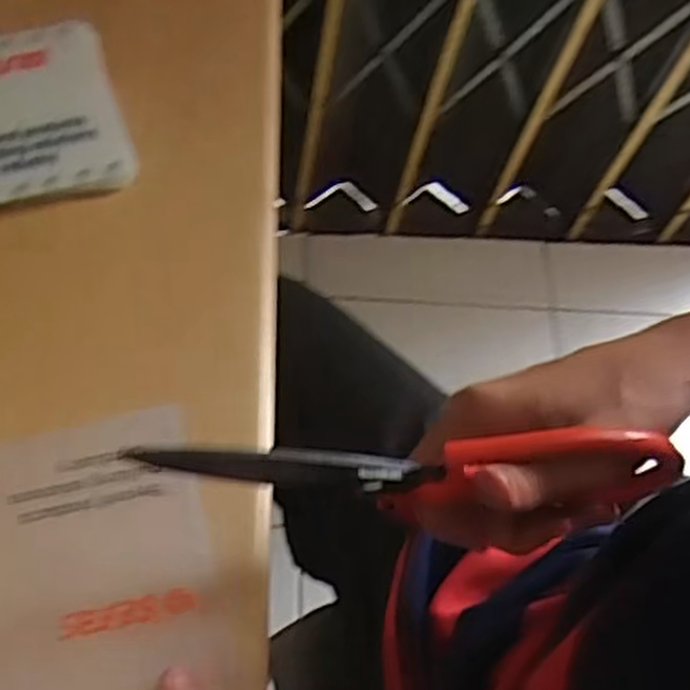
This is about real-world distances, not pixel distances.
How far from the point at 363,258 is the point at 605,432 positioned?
1087 millimetres

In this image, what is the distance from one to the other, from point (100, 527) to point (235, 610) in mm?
67

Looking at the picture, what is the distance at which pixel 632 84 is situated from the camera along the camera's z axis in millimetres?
1256

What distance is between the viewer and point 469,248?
143.7 centimetres

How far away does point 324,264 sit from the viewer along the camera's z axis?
134.3 centimetres

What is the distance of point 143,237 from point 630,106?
1.06m

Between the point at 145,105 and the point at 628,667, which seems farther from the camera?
the point at 145,105

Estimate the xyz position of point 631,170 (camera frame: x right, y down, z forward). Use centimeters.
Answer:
(43.1, -25.2, 140.9)

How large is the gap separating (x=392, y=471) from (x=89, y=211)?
0.681ft

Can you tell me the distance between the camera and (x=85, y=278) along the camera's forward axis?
0.38 m

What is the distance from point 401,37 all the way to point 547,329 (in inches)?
20.03

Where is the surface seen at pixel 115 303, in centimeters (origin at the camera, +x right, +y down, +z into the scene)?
(-11.3, -1.9, 37.4)

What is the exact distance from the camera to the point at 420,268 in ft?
4.56

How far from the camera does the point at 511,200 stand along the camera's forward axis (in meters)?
1.51

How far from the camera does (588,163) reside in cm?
141.1

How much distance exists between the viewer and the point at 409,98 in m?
1.20

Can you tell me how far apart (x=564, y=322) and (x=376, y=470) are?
113.7 cm

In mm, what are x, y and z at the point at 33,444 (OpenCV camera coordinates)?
(-138, 44, 323)

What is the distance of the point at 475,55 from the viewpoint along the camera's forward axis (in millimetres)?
1167

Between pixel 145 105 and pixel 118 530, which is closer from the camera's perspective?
pixel 118 530
